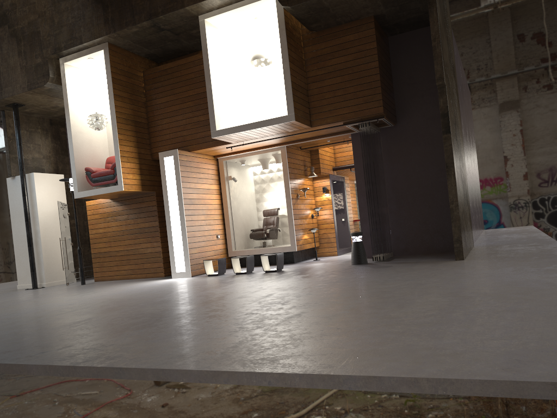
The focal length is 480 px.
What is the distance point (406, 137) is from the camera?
11088mm

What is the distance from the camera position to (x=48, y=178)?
13779mm

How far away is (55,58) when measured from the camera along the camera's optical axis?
1203 centimetres

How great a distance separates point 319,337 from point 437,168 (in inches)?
314

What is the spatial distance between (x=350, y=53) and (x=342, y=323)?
7415 mm

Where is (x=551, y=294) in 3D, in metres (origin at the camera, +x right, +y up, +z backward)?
(2.66, -0.60, -4.70)

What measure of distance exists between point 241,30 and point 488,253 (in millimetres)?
7394

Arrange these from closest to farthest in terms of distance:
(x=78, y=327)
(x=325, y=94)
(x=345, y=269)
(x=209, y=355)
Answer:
1. (x=209, y=355)
2. (x=78, y=327)
3. (x=345, y=269)
4. (x=325, y=94)

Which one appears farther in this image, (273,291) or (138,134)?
(138,134)

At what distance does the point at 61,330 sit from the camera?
18.7 ft

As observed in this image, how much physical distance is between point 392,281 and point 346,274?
1647mm

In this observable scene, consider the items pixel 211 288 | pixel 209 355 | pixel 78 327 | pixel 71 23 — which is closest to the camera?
pixel 209 355

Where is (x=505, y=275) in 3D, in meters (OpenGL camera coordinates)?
(2.97, -0.56, -6.31)

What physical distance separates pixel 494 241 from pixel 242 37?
27.4ft

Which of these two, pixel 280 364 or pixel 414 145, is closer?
pixel 280 364

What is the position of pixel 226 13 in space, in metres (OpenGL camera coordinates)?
(-1.11, 4.70, -10.34)

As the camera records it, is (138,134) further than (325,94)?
Yes

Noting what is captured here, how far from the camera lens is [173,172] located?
38.0 feet

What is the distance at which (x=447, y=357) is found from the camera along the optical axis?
9.94 feet

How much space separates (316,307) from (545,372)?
3006 millimetres

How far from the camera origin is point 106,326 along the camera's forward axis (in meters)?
5.63

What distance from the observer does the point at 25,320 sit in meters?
6.86

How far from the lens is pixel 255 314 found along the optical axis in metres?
5.37
